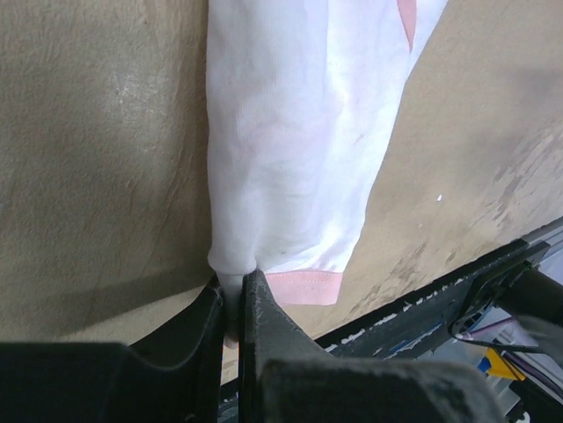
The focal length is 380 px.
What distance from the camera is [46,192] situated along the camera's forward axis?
0.303 feet

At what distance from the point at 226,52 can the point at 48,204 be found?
0.197 feet

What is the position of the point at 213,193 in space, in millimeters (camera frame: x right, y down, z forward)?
(-21, -5, 115)

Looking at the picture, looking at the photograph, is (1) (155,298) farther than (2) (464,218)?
No

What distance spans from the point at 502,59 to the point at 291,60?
156mm

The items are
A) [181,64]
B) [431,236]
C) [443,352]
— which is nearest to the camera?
[181,64]

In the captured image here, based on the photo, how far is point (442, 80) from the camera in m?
0.174

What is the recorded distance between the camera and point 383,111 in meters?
0.134

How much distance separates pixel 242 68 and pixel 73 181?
0.052m

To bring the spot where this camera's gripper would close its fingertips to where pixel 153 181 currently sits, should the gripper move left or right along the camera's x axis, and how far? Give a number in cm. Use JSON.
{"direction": "left", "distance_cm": 2.3}

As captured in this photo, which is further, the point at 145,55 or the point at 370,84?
the point at 370,84

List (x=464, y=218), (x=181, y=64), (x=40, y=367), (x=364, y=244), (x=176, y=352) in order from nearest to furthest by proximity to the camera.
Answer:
1. (x=40, y=367)
2. (x=176, y=352)
3. (x=181, y=64)
4. (x=364, y=244)
5. (x=464, y=218)

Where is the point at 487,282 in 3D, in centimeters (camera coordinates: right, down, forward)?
(22.6, 7.8, 42.3)

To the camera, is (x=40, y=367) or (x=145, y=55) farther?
(x=145, y=55)

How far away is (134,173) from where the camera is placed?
10.5 centimetres

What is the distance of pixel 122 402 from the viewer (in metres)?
0.034

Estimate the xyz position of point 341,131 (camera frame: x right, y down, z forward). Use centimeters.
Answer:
(2.0, -2.6, 12.7)

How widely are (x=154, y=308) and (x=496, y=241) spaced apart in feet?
1.231

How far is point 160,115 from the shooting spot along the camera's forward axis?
3.96 inches

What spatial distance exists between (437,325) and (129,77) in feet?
1.363

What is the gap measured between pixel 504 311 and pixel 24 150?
1.816 feet

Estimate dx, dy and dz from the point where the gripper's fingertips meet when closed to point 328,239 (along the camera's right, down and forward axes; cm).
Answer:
(3.4, -1.5, 0.7)

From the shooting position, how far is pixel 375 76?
123mm

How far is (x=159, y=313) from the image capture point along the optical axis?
0.143m

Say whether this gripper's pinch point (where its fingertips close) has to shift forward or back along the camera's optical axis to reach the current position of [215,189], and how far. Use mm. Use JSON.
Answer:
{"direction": "back", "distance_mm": 34}

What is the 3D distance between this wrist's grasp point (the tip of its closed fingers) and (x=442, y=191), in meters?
0.155

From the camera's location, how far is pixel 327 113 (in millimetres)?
114
